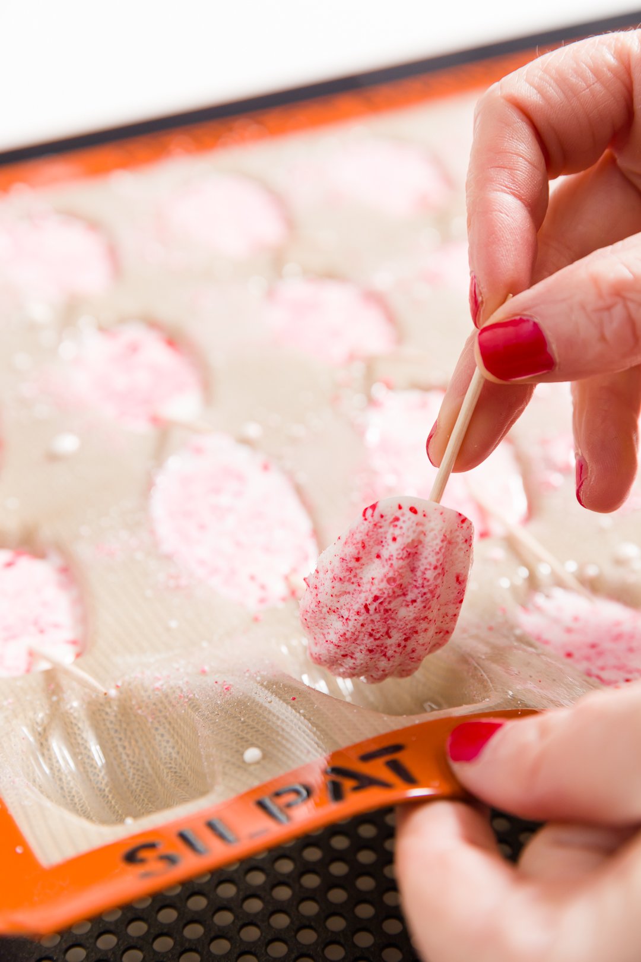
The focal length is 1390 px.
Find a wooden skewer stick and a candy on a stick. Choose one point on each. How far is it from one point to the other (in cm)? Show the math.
Wooden skewer stick: at (459, 433), depth ~ 24.9 cm
Candy on a stick: at (393, 580), depth ~ 24.5 cm
Difference in the image plane ~ 2.9 cm
Depth difference = 24.9 - 24.5 = 0.4 cm
Straight-line distance = sqrt(difference in the image plane**2 + depth difference**2) = sqrt(2.9**2 + 0.4**2) = 2.9 cm
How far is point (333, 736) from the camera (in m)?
0.251
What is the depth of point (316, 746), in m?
0.249
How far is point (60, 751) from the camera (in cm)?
26.0
